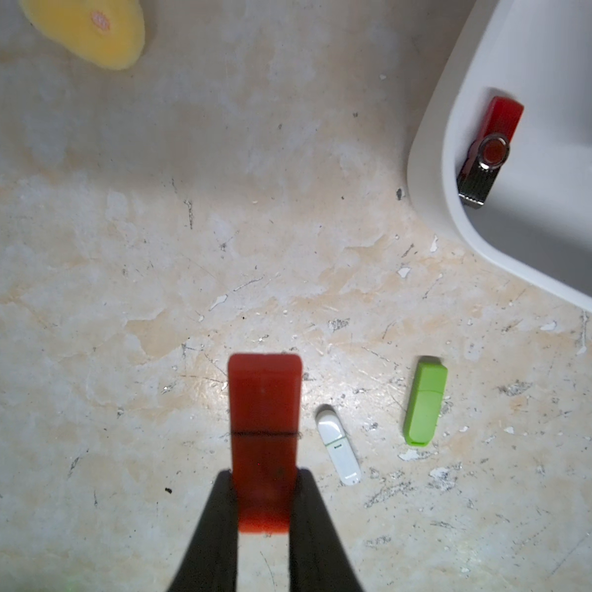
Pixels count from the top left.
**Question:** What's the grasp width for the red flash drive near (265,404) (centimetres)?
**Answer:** ~1.5 cm

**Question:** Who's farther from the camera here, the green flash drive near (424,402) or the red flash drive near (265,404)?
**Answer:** the green flash drive

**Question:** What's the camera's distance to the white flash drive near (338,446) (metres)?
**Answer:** ~0.235 m

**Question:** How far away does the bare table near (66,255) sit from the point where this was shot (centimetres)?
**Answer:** ~21.0 cm

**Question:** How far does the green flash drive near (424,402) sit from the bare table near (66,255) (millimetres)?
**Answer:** ~252 mm

